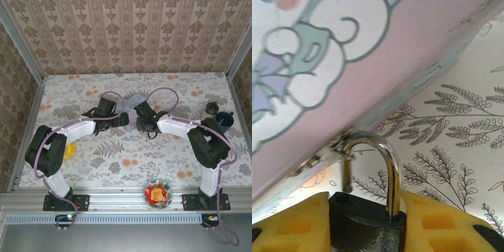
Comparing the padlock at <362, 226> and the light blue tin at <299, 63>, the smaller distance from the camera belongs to the light blue tin.
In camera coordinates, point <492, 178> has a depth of 12 cm.
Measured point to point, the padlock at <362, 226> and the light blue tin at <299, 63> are 6 cm apart.
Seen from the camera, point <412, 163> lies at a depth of 12 cm.
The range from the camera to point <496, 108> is 12 cm.
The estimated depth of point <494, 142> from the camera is 12 cm.
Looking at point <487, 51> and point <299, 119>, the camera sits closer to point <299, 119>.
